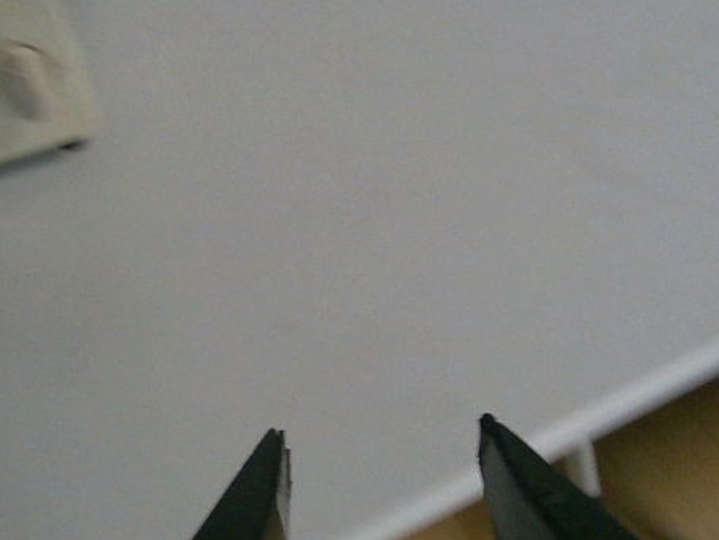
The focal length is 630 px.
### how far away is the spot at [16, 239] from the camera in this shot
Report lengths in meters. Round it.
About 0.36 m.

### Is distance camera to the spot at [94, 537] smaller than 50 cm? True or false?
True

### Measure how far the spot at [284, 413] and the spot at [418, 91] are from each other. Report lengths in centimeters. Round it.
roughly 26 cm

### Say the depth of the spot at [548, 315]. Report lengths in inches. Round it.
About 14 in.

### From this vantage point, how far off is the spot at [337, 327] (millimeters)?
The spot at [337, 327] sits about 341 mm away.

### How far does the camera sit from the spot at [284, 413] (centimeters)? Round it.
The camera is 31 cm from the spot at [284, 413].

